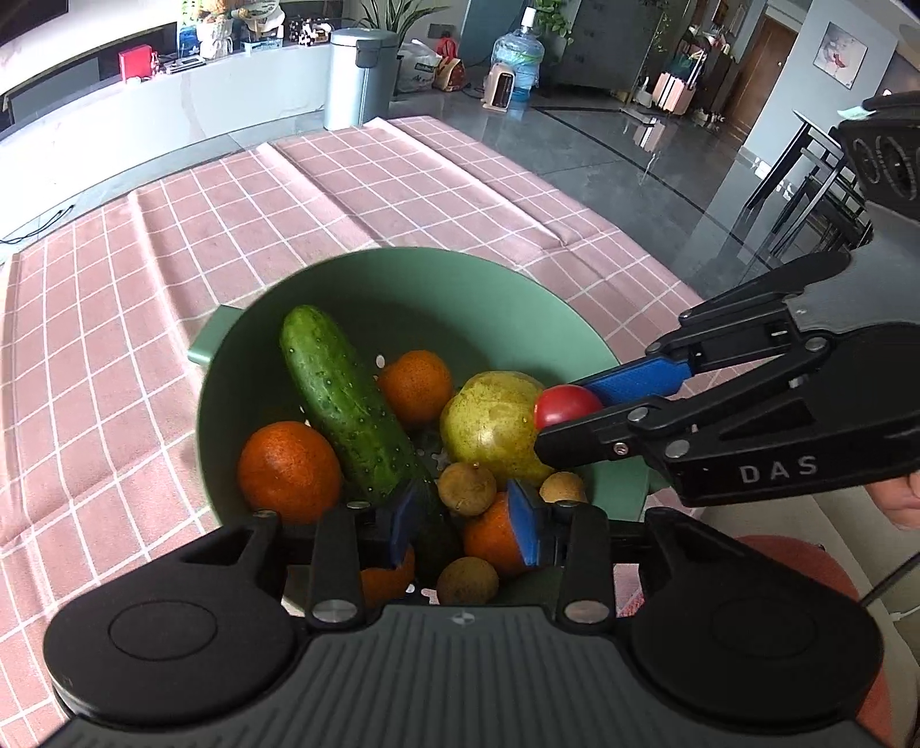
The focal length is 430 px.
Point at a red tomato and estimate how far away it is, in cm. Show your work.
Pixel: (567, 403)
Edges: (534, 412), (593, 394)
Apparent size = sqrt((593 - 534)^2 + (412 - 394)^2) = 62 px
Actual size ≈ 2.5 cm
Distance from the camera = focal length * actual size / apparent size = 430 * 2.5 / 62 = 17.3 cm
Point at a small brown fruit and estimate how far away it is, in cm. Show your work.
Pixel: (467, 488)
Edges: (450, 465), (484, 511)
Apparent size = sqrt((484 - 450)^2 + (511 - 465)^2) = 57 px
Actual size ≈ 2.7 cm
Distance from the camera = focal length * actual size / apparent size = 430 * 2.7 / 57 = 20.4 cm
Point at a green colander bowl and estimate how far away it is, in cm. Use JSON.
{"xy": [403, 277], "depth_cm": 23.5}
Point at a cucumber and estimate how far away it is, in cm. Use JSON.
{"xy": [345, 403], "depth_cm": 18.3}
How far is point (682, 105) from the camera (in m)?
3.005
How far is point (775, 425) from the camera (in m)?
0.090
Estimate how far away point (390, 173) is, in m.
0.431
